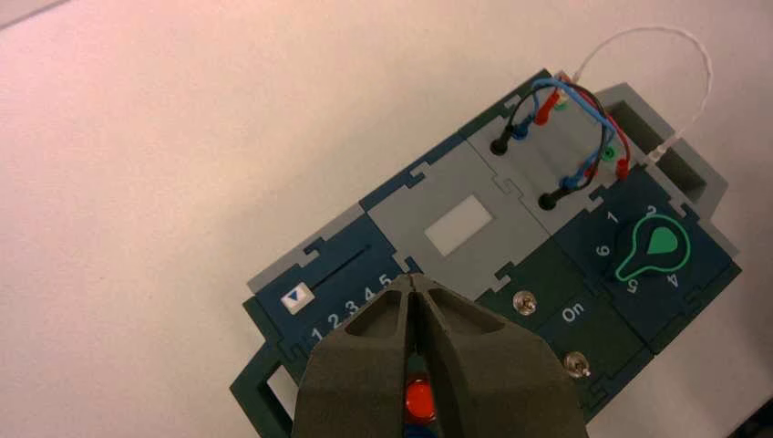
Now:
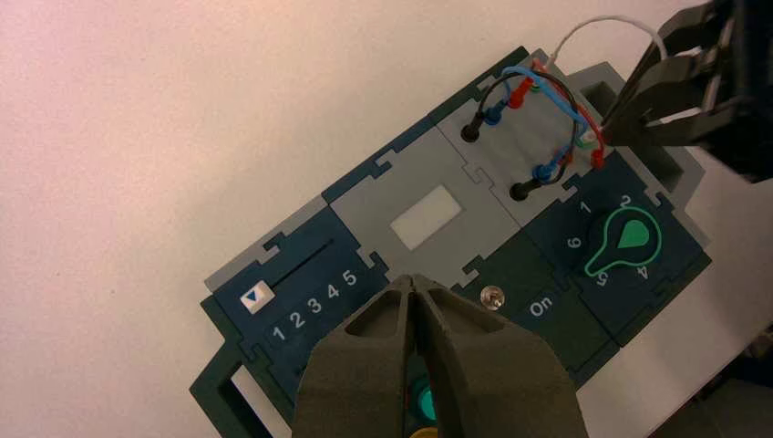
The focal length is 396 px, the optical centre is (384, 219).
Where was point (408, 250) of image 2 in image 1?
[442, 256]
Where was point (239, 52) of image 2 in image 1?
[278, 78]
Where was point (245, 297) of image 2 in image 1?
[287, 298]
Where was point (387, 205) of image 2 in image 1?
[421, 213]
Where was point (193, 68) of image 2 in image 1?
[236, 92]
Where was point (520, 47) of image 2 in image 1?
[543, 70]
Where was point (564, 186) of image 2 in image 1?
[591, 197]
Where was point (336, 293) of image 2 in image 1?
[373, 296]
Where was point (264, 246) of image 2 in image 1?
[305, 250]
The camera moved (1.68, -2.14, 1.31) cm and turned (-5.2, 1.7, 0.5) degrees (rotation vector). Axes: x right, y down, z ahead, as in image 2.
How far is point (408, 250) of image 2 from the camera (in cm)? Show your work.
Match in image 1: (442, 256)
Lens distortion: small
With the camera's turn undone = (442, 256) rotated by (5.2, -1.7, -0.5) degrees = (430, 219)
Disparity in y = 219 - 250 = -31 px
Pixels from centre = 219 - 219 = 0 px
Depth = (focal length * move down - pixels from centre * move ahead) / disparity = (396 * (-2.14) - 0 * 1.31) / (-31) = (-847.44 - 0) / (-31) = -847.44 / (-31) = 27.3 cm
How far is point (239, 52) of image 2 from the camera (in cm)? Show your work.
Match in image 1: (278, 78)
Lens distortion: small
With the camera's turn undone = (278, 78) rotated by (5.2, -1.7, -0.5) degrees = (260, 36)
Disparity in x = 260 - 239 = 21 px
Pixels from centre = 260 - 384 = -124 px
Depth = (focal length * move right - pixels from centre * move ahead) / disparity = (396 * 1.68 - (-124) * 1.31) / 21 = (665.28 - (-162.44)) / 21 = 827.72 / 21 = 39.4 cm
